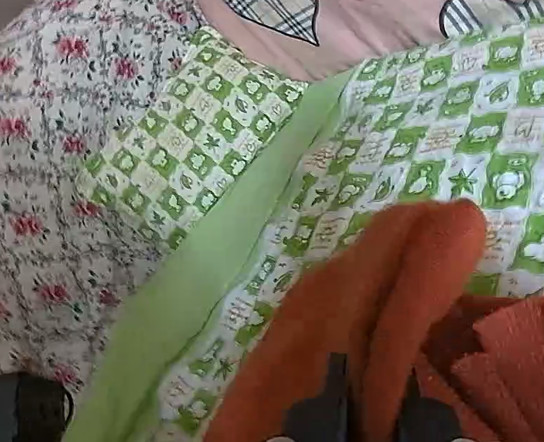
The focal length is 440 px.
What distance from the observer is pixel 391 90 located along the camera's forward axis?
0.446 meters

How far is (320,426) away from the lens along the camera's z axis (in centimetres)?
8.4

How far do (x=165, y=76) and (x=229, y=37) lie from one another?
0.409 feet

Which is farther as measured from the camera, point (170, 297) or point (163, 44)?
point (163, 44)

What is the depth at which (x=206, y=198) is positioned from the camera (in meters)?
0.647

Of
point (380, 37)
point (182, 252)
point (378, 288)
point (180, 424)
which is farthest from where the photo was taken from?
point (182, 252)

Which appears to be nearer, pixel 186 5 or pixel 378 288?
pixel 378 288

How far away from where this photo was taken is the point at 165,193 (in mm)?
649

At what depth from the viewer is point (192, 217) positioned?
648 millimetres

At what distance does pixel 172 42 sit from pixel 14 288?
1.504 feet

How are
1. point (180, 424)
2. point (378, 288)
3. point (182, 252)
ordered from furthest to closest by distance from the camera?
point (182, 252)
point (180, 424)
point (378, 288)

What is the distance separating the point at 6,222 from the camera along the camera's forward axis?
550mm

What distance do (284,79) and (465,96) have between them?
38.7 cm

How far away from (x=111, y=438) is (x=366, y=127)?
428 mm

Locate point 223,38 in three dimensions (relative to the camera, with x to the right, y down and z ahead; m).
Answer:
(-0.094, -0.313, 0.707)

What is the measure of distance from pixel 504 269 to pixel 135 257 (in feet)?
1.937

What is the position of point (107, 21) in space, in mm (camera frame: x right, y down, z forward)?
(-271, -309, 601)

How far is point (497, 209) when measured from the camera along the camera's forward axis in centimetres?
25.1

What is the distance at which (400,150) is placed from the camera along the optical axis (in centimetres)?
37.0

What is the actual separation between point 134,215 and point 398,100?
43.1 centimetres

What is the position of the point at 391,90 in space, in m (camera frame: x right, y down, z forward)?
(0.125, -0.144, 0.446)

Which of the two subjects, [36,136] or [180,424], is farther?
[36,136]

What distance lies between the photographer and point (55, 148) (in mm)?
597
